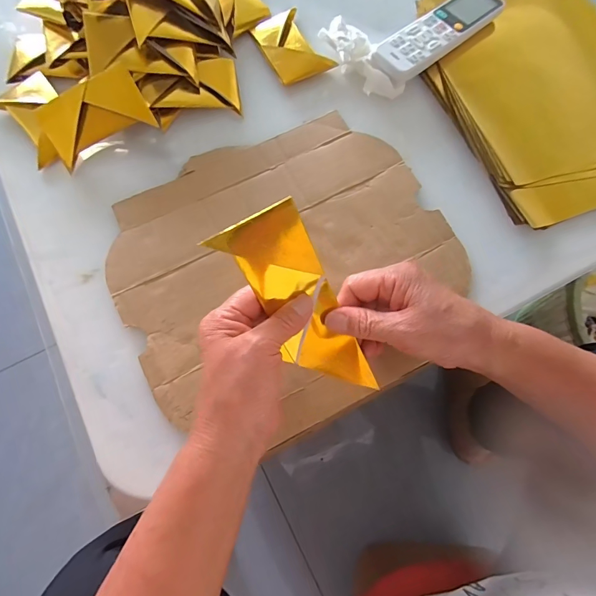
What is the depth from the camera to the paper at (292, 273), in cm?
27.3
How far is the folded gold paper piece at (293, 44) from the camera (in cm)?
42.3
